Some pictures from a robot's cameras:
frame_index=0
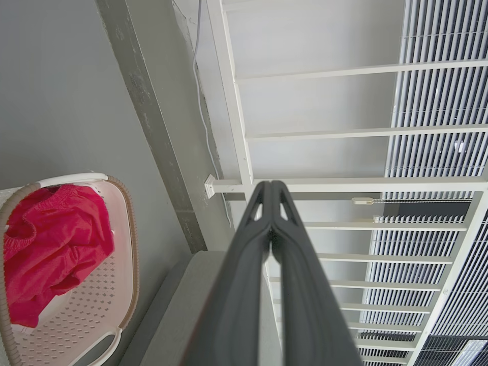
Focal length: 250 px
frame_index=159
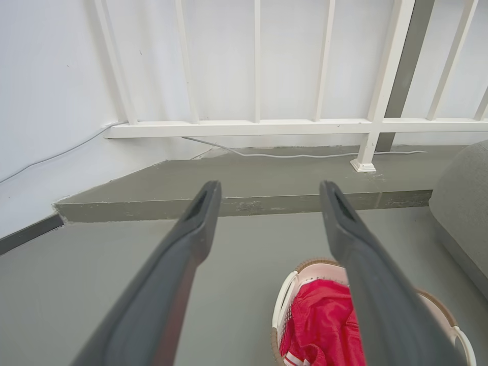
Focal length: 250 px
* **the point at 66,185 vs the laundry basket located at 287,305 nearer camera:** The laundry basket located at 287,305
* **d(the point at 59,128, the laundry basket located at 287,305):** 72.7 centimeters
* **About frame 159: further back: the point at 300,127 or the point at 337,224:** The point at 300,127
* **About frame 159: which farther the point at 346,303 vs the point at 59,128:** The point at 59,128
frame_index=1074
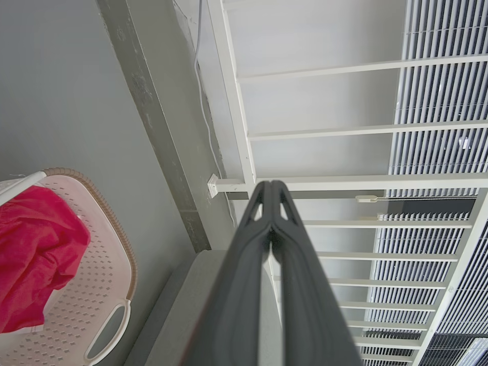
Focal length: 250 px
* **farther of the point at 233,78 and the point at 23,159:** The point at 233,78
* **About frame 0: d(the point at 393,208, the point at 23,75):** 114.7 centimeters
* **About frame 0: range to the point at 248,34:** 87.2 centimeters
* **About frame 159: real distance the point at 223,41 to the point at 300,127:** 41.5 centimeters
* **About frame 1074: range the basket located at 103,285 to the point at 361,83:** 98.5 centimeters
